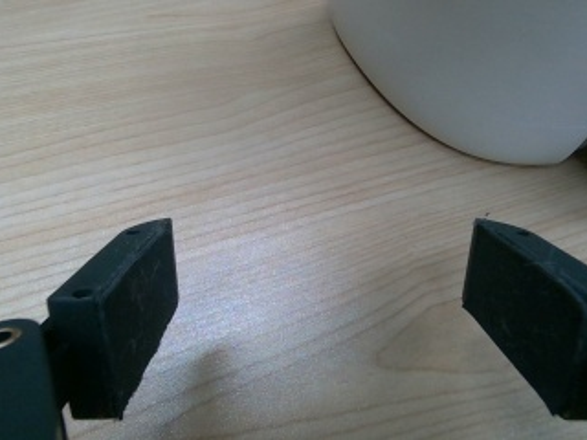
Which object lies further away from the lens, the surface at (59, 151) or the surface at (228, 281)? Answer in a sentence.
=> Of the two, the surface at (59, 151) and the surface at (228, 281), the farther is the surface at (59, 151).
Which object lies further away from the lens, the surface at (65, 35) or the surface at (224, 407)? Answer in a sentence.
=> Of the two, the surface at (65, 35) and the surface at (224, 407), the farther is the surface at (65, 35).
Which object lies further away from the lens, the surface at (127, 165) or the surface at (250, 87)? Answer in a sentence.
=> Of the two, the surface at (127, 165) and the surface at (250, 87), the farther is the surface at (250, 87).
